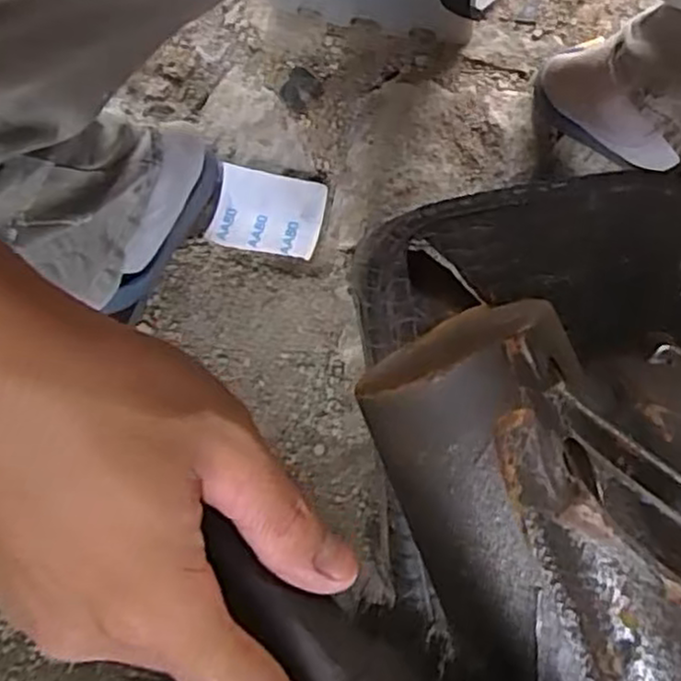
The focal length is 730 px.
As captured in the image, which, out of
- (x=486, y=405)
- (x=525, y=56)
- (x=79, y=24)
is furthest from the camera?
(x=525, y=56)

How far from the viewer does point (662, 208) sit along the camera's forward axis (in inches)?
13.97

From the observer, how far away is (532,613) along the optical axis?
0.857ft

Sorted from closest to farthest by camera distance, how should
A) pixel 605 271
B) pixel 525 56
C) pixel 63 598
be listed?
pixel 63 598, pixel 605 271, pixel 525 56

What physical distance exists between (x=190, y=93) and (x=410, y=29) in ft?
0.718

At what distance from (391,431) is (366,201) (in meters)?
0.415

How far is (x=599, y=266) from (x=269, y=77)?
16.85 inches

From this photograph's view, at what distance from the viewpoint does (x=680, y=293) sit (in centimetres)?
36.0

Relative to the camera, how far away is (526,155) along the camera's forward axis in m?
0.636

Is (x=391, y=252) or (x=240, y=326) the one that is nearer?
(x=391, y=252)

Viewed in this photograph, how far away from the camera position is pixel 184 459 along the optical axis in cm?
20.8

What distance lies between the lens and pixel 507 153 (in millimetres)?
635

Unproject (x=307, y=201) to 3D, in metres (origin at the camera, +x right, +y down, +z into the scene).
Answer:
(-0.028, -0.130, 0.668)

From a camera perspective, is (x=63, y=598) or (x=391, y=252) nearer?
(x=63, y=598)

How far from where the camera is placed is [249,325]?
27.12 inches

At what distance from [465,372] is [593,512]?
12.5cm

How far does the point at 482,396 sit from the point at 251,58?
0.528 metres

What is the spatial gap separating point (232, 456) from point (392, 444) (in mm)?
78

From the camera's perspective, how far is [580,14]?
629 millimetres

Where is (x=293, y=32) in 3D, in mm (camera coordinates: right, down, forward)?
(-45, -293, 662)

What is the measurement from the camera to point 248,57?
0.675 meters

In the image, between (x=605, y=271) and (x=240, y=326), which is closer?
(x=605, y=271)

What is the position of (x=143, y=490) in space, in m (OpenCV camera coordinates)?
(-0.047, 0.035, 0.200)
